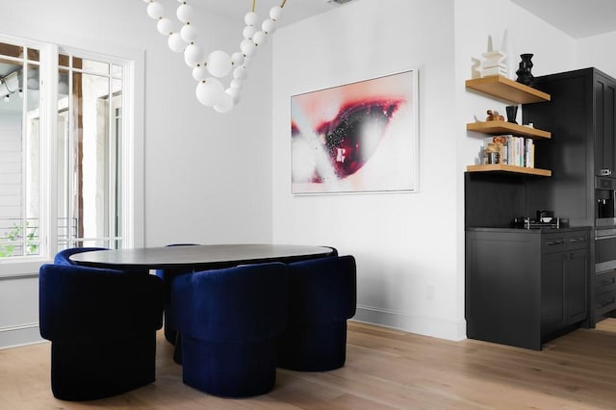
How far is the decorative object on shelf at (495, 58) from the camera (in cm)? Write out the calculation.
Opposite edges: (490, 35), (491, 75)
True span ≈ 30.2 cm
Apparent span = √((491 − 490)² + (75 − 35)²) = 40 px
Focal length ≈ 560 px
Distance from the camera = focal length × true span ÷ apparent span = 560 × 30.2 ÷ 40 = 422.8 cm
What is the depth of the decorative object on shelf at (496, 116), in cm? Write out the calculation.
Opposite edges: (485, 119), (504, 119)
True span ≈ 14.5 cm
Apparent span = 504 − 485 = 19 px
Distance from the camera = focal length × true span ÷ apparent span = 560 × 14.5 ÷ 19 = 427.4 cm
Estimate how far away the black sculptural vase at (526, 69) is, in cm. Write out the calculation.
Opposite edges: (525, 53), (526, 85)
True span ≈ 26.0 cm
Apparent span = √((526 − 525)² + (85 − 53)²) = 32 px
Distance from the camera = focal length × true span ÷ apparent span = 560 × 26.0 ÷ 32 = 455.0 cm
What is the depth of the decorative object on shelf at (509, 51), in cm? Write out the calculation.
Opposite edges: (503, 29), (513, 79)
True span ≈ 39.8 cm
Apparent span = √((513 − 503)² + (79 − 29)²) = 51 px
Distance from the camera = focal length × true span ÷ apparent span = 560 × 39.8 ÷ 51 = 437.0 cm
